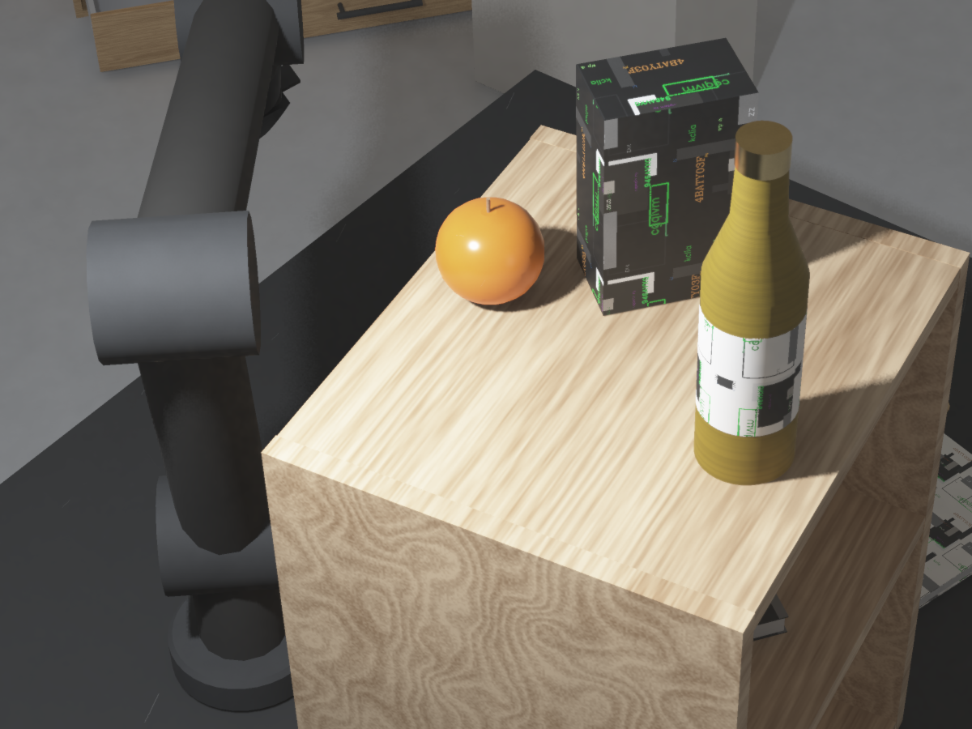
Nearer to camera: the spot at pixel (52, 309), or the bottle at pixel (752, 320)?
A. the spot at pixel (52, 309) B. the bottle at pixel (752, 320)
B
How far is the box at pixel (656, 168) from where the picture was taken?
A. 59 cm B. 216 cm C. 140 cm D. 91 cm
C
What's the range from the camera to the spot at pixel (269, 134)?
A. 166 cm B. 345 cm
B
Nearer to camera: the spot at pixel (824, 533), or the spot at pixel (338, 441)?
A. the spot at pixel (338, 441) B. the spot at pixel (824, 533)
A
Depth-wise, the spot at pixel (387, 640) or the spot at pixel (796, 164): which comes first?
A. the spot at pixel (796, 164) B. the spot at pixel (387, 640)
B
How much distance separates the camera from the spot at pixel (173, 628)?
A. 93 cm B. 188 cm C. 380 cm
B
